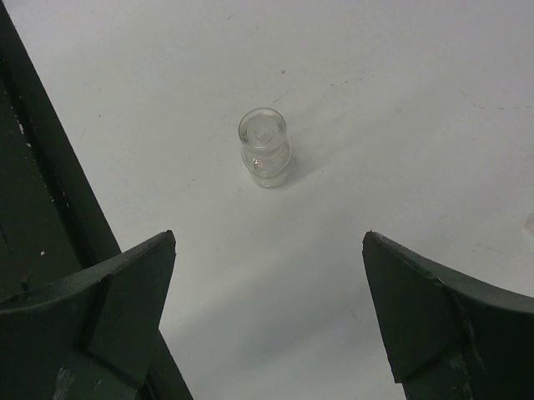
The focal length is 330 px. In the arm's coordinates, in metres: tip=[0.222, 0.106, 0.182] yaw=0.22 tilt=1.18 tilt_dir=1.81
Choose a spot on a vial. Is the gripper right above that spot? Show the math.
Vial: at (265, 149)
Going straight down, the gripper lands at: (279, 270)
Offset right in the image ≈ -0.007 m
Offset up in the image ≈ 0.087 m
Image right, in the arm's axes = (cos(yaw), sin(yaw)) = (cos(0.22), sin(0.22)) = (0.976, 0.218)
Image up, in the arm's axes = (-sin(yaw), cos(yaw)) = (-0.218, 0.976)
Move = offset right × image right + offset up × image up = -0.007 × (0.976, 0.218) + 0.087 × (-0.218, 0.976) = (-0.026, 0.083) m
Target = tip + move = (0.222, 0.106) + (-0.026, 0.083) = (0.196, 0.189) m
Length of the move = √((-0.026)² + 0.083²) = 0.087 m
Lined up (within 0.02 m)? 0.087 ≥ 0.02, so no
